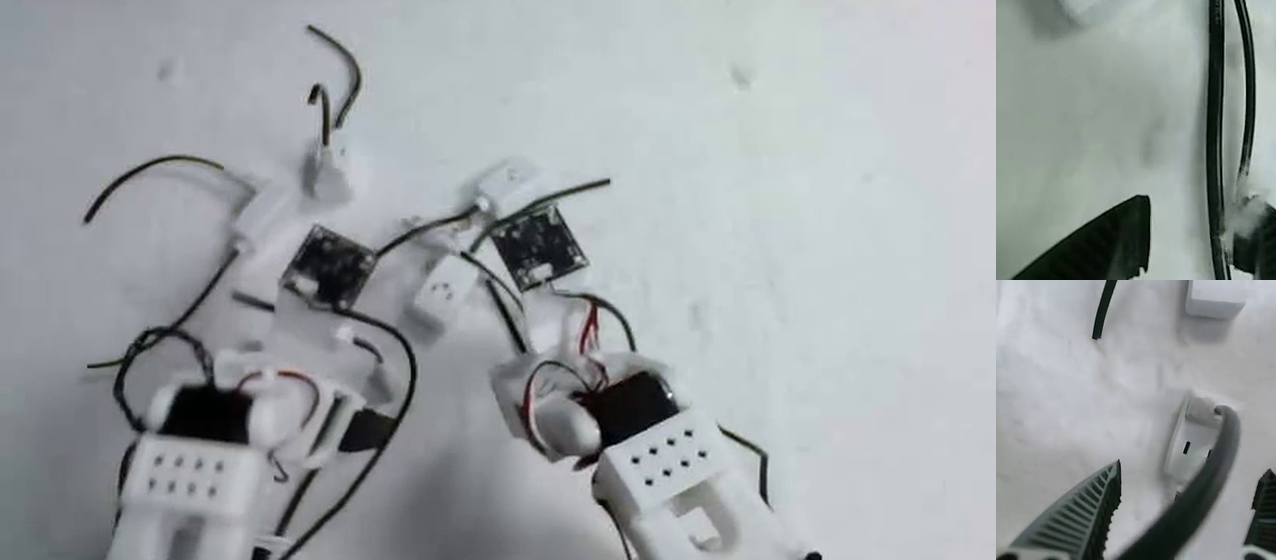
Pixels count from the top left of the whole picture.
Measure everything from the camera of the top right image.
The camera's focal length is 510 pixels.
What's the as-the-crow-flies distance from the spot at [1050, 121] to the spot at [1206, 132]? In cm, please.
5

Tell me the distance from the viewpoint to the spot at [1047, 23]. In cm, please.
18

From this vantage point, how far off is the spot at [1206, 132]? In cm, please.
17

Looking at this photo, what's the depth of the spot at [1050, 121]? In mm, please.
176

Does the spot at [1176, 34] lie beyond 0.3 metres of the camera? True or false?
False

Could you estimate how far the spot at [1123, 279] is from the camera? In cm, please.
12

